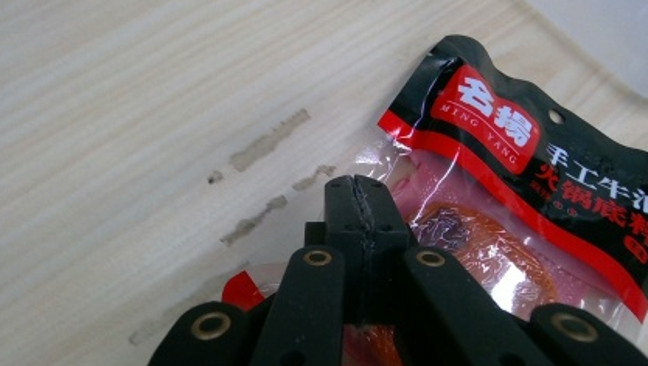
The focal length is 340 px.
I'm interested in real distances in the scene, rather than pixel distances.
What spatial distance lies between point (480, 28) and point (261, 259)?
0.146m

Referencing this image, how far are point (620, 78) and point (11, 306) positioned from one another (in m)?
0.263

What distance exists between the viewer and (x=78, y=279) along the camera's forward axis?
124 mm

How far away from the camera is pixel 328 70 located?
152 mm

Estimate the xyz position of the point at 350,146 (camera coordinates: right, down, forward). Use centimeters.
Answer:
(1.1, -1.5, 14.1)

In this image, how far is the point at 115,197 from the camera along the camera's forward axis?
0.134 m

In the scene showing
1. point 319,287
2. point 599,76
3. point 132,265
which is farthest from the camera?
point 599,76

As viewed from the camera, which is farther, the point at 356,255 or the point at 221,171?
the point at 221,171

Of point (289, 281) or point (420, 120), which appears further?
point (420, 120)

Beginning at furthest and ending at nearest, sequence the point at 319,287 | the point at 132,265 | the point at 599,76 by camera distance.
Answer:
the point at 599,76, the point at 132,265, the point at 319,287

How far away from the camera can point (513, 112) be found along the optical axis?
12.5cm

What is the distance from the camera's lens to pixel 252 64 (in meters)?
0.154

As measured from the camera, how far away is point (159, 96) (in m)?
0.149

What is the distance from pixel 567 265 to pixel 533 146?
0.043m

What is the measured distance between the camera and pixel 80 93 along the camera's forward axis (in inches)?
5.85

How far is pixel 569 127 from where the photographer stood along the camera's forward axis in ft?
0.434

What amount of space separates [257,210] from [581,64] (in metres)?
0.160

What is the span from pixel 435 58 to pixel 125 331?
16.0 cm

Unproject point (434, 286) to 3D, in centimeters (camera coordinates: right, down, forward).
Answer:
(2.1, 1.9, 6.3)

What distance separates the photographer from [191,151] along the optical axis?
140mm

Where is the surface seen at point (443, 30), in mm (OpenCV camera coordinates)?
(57, -73, 159)

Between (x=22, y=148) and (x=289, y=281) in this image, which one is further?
(x=22, y=148)

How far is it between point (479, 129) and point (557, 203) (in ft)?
0.135
